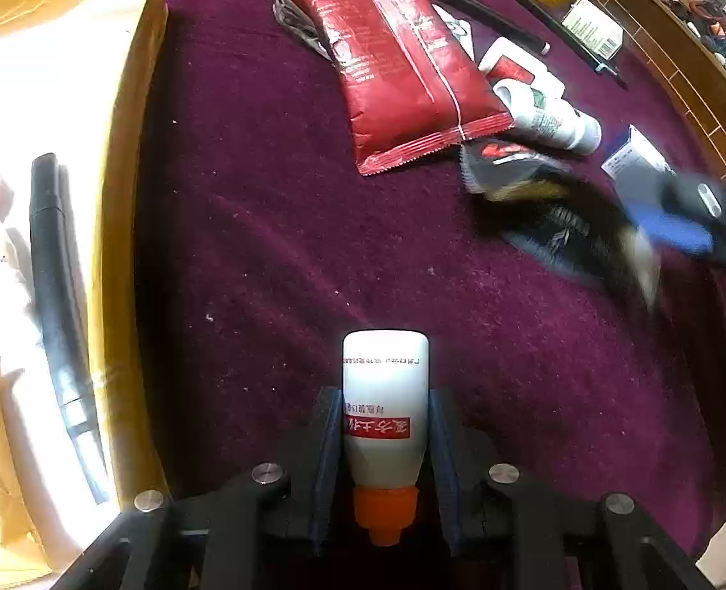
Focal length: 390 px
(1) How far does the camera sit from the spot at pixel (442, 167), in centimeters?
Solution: about 19.0 centimeters
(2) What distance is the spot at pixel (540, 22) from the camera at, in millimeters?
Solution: about 331 millimeters
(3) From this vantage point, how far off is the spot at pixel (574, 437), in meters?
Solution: about 0.154 meters
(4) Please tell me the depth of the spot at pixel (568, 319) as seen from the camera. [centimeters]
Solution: about 17.7 centimeters
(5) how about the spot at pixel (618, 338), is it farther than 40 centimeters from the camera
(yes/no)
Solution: no
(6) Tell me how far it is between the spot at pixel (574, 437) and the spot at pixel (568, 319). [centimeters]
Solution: about 5.9 centimeters
